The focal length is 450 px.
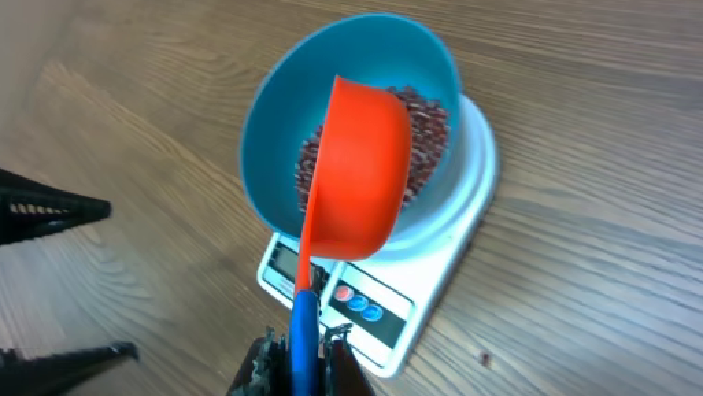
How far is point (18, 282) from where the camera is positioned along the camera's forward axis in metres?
0.62

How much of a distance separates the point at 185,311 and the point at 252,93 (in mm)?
252

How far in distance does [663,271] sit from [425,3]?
298mm

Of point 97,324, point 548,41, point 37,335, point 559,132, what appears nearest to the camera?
point 559,132

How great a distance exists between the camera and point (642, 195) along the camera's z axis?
302mm

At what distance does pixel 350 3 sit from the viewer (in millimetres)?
477

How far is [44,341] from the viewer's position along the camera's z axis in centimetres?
54.9

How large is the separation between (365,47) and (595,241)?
0.21 meters

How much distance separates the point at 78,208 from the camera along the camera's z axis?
26.6cm

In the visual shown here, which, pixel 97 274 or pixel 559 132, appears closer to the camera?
pixel 559 132

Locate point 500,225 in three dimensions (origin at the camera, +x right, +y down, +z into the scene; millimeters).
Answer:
(109, 20, 336)

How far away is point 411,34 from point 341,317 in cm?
21.5

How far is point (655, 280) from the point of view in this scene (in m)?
0.28

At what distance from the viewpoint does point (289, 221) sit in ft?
1.06

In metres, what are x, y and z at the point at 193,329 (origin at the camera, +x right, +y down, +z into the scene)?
(-0.160, 0.133, 0.438)

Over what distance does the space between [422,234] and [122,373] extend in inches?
14.67

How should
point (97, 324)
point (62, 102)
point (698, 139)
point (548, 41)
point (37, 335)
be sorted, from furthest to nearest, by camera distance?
point (62, 102), point (37, 335), point (97, 324), point (548, 41), point (698, 139)

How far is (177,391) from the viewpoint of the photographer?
1.395 ft

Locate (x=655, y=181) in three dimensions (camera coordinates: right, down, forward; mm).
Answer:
(195, -11, 301)

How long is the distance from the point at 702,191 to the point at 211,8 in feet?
1.87

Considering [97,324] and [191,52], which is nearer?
[97,324]

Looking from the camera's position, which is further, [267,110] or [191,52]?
[191,52]

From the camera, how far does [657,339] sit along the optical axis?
276 millimetres
